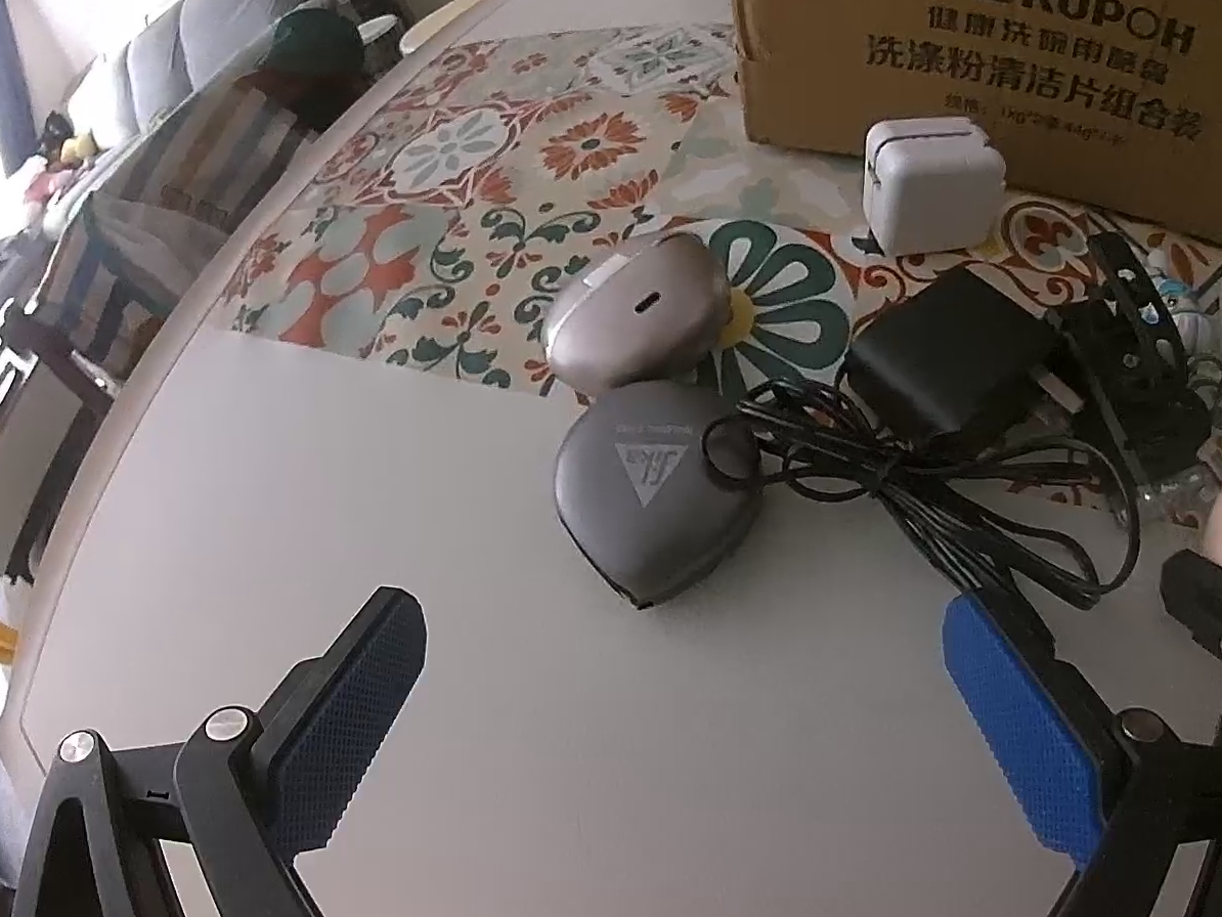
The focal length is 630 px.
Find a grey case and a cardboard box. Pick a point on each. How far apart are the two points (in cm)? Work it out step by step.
Grey case: pixel (642, 506), depth ≈ 14.7 cm
Cardboard box: pixel (1131, 20), depth ≈ 13.4 cm
Difference in the image plane ≈ 21.5 cm
Depth difference = 14.7 - 13.4 = 1.3 cm
Straight-line distance = √(difference in the image plane² + depth difference²) = √(21.5² + 1.3²) = 21.5 cm
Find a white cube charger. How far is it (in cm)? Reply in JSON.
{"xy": [932, 187], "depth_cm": 18.3}
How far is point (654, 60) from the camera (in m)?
0.327
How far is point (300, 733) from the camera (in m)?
0.063
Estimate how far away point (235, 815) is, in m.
0.046
